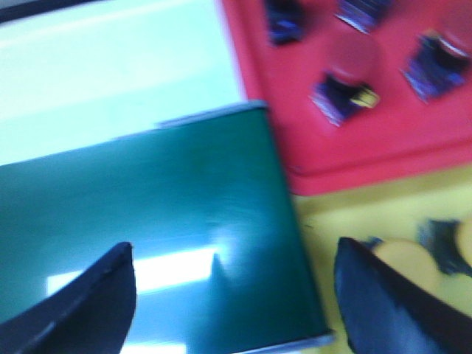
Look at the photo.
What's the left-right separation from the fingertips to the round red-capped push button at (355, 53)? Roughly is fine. Measured left/right from the fingertips, the round red-capped push button at (355, 53) sits 78 mm to the right.
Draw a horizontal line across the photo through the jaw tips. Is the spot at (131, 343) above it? No.
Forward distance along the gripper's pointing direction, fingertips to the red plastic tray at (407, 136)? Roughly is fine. Ignoring sideways offset, the red plastic tray is ahead of the fingertips along the gripper's pointing direction by 202 mm.
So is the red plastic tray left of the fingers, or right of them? To reach the red plastic tray, the hand has to go right.
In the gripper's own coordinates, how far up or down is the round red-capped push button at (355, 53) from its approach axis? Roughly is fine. For the arm to point straight at the round red-capped push button at (355, 53), its up/down shift in the gripper's frame is 57 mm up.
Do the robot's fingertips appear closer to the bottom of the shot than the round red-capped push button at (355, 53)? Yes.
